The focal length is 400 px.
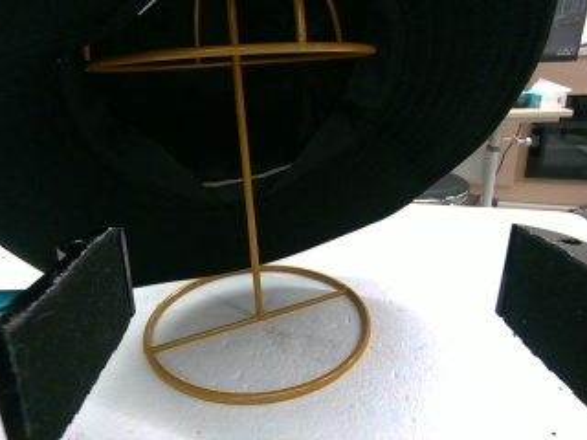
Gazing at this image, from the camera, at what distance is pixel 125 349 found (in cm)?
25.8

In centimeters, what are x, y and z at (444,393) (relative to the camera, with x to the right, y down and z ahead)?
(8.1, 9.3, 21.8)

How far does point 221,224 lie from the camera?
0.292 metres

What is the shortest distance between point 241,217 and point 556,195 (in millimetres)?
2549

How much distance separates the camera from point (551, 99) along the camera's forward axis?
1.427 metres

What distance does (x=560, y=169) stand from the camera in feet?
7.683

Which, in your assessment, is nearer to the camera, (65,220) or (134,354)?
(65,220)

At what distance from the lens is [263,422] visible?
0.201 metres

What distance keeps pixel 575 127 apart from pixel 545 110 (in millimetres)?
1119

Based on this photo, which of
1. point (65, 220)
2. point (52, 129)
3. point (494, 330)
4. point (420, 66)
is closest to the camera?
point (52, 129)

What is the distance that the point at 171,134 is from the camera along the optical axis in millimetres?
275

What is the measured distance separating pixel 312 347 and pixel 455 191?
0.976 meters

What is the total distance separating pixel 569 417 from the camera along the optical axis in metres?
0.202

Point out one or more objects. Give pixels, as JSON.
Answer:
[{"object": "gold wire stand", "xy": [257, 290]}]

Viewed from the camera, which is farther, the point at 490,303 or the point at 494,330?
the point at 490,303

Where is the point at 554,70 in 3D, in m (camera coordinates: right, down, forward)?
(1.366, -0.785, 2.152)

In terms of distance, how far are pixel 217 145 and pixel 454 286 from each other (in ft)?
0.708

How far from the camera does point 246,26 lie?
9.94 inches
